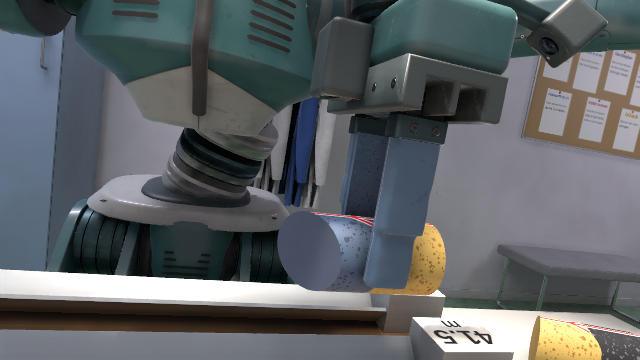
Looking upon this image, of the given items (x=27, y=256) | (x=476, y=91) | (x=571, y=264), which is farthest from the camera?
(x=571, y=264)

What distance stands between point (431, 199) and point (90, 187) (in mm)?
1967

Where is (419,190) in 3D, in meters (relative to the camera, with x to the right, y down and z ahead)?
(0.046, 0.005, 0.172)

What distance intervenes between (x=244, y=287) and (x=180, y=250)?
278 millimetres

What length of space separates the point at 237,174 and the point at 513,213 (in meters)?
2.54

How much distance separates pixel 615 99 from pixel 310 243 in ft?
10.81

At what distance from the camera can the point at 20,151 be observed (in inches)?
54.34

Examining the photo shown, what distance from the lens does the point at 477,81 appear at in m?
0.15

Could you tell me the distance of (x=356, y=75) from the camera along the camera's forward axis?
0.18 meters

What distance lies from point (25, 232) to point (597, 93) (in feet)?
11.16

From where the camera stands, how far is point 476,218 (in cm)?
252.7

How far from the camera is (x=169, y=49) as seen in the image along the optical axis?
0.35 meters

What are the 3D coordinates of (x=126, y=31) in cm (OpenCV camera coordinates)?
(-18.6, -14.3, 35.6)

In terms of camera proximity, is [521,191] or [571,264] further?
[521,191]

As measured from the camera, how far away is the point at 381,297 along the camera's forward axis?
301 millimetres

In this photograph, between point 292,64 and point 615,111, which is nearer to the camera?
point 292,64

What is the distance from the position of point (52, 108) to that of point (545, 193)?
9.575 feet

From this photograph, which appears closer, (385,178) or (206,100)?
(385,178)

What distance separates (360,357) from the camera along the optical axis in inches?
9.25

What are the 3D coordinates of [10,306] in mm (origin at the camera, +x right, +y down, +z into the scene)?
(-196, 80, 234)

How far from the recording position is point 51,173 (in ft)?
4.65

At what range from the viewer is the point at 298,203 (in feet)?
5.51

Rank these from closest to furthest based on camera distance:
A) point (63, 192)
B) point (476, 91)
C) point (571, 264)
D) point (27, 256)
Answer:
point (476, 91)
point (27, 256)
point (63, 192)
point (571, 264)
